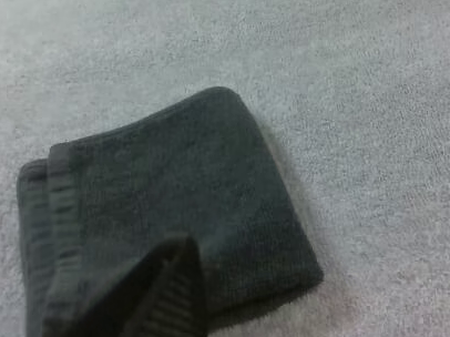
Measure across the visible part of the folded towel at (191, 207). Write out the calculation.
Real size ≈ 14.5 cm
Opposite edges: (21, 257), (283, 181)
Size in pixels = √((283 - 21)² + (257 - 181)²) = 273 px
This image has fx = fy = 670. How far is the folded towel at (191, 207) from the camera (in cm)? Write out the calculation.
Distance from the camera = focal length · real size / size in pixels = 670 · 14.5 / 273 = 35.6 cm
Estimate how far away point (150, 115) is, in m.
0.417
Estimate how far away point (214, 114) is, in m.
0.404
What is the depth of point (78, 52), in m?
0.523
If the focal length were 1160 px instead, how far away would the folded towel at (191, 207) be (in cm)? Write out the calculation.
Distance from the camera = focal length · real size / size in pixels = 1160 · 14.5 / 273 = 61.6 cm
